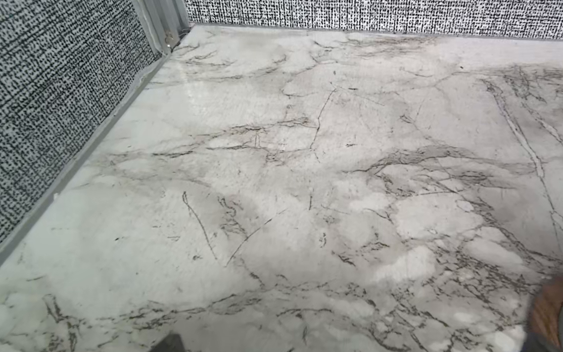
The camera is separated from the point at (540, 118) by 258 mm.
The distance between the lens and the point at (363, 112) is 293 mm.
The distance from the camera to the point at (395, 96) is 301 mm.
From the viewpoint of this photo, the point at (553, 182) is 215 mm away.
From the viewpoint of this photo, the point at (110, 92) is 427 mm away.
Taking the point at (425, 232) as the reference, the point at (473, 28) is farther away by 180 mm.
